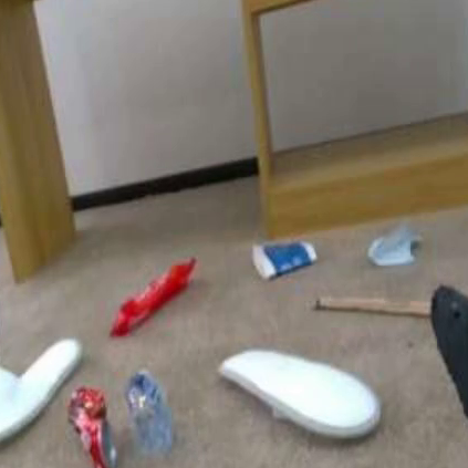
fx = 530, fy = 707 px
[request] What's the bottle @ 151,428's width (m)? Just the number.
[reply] 0.058
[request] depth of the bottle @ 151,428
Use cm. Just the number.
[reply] 68.9
